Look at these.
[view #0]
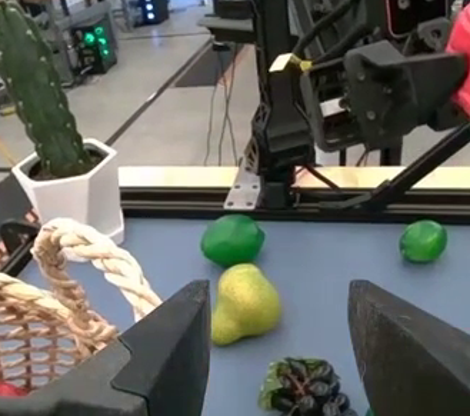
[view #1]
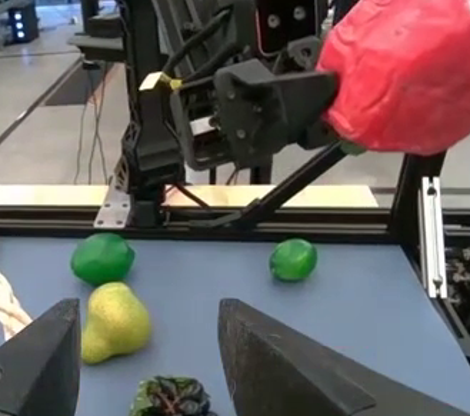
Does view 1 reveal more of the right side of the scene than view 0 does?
Yes
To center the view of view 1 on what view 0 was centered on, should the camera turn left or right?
Left
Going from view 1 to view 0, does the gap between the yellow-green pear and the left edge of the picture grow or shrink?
Grow
